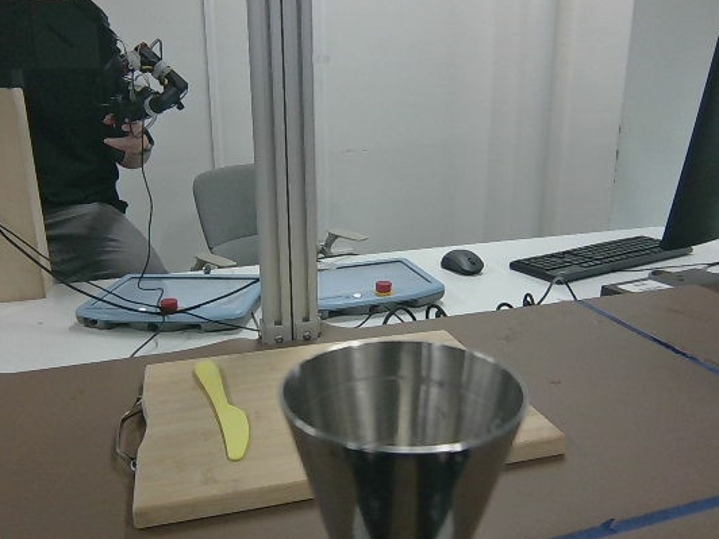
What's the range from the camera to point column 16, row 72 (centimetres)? Looks like 110.7 centimetres.
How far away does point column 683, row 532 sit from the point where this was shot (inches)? It's roughly 16.5 inches from the lens.
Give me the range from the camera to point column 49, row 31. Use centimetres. 109.7 centimetres.
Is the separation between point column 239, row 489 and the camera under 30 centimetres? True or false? false
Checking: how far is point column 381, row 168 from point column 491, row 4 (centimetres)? Around 83.3 centimetres.
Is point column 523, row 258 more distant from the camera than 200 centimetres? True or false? false
